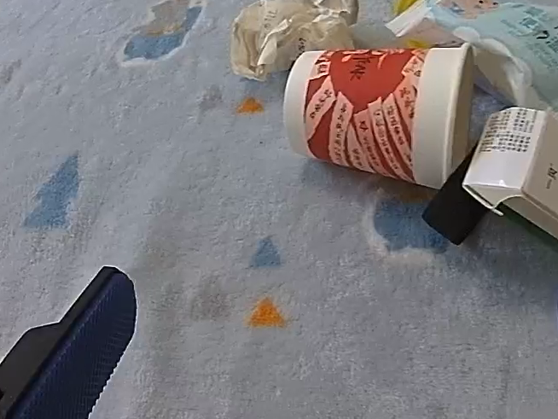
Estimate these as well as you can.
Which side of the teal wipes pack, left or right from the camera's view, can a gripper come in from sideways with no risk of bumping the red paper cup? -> Right
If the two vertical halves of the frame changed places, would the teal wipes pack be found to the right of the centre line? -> No
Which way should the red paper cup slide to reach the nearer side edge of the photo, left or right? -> Right
